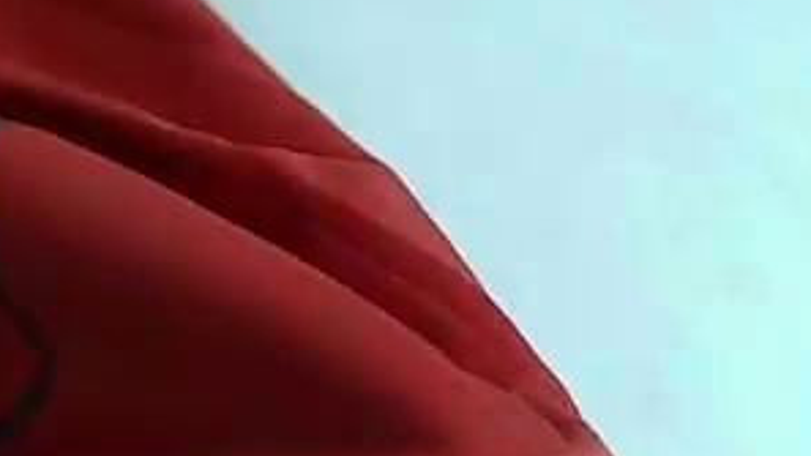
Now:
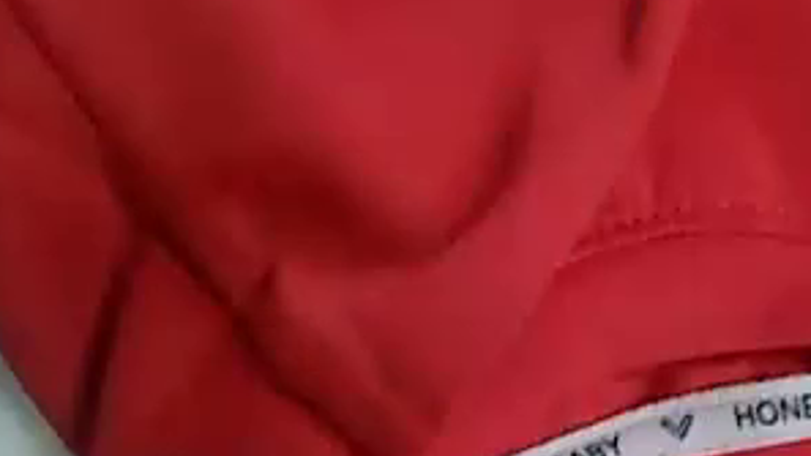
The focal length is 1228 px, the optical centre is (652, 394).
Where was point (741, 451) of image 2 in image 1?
out of view
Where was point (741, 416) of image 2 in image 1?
out of view
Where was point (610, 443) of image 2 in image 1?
out of view
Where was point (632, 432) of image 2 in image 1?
out of view
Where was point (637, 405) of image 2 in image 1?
out of view
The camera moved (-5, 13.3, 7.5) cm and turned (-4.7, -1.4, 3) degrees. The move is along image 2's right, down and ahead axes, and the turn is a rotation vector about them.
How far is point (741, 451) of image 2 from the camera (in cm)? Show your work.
In image 1: out of view, so can't triangulate
Estimated depth ~ 18.7 cm
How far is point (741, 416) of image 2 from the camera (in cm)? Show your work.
In image 1: out of view, so can't triangulate
Estimated depth ~ 18.7 cm
